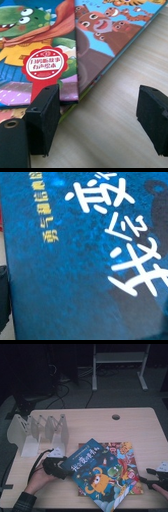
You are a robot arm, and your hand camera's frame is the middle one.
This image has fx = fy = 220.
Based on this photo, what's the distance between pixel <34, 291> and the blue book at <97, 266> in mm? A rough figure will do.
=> About 30 millimetres.
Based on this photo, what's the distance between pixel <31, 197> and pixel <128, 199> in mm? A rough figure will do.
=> About 58 millimetres.
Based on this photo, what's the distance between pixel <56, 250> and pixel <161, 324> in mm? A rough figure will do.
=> About 54 millimetres.
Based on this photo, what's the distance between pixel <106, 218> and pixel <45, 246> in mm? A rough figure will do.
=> About 39 millimetres.
